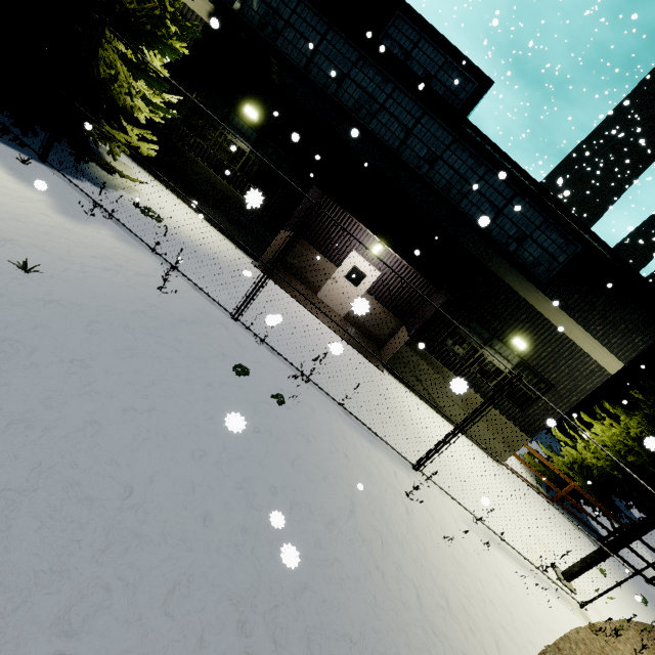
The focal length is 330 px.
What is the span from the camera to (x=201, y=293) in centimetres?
725

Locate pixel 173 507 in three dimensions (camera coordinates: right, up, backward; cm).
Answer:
(-153, -178, -325)

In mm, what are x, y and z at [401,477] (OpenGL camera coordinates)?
(1541, -3113, -6801)

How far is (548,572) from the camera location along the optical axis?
7.43 m

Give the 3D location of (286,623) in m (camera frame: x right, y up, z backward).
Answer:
(-0.39, -2.82, -3.11)

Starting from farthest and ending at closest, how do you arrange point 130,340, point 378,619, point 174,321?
point 174,321 > point 130,340 > point 378,619

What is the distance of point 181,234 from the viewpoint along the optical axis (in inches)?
364

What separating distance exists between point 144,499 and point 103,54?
937 cm

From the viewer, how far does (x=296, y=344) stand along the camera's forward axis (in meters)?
8.57

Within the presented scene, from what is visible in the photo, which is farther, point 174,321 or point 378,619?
point 174,321

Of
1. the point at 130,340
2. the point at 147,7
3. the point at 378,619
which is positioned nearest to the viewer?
the point at 378,619

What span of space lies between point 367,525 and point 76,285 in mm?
5624

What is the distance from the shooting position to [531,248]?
1080 cm

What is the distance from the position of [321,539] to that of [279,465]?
3.57 ft

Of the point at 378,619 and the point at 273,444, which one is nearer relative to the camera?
the point at 378,619

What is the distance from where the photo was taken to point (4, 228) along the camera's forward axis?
4.73 metres

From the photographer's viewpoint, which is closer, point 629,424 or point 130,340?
point 130,340

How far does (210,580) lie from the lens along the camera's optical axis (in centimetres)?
297

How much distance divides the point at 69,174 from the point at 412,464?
10263 mm

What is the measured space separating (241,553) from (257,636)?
671 millimetres

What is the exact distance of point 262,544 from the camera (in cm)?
357

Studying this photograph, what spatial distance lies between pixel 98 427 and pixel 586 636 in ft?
32.7

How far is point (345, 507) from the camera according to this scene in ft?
16.2
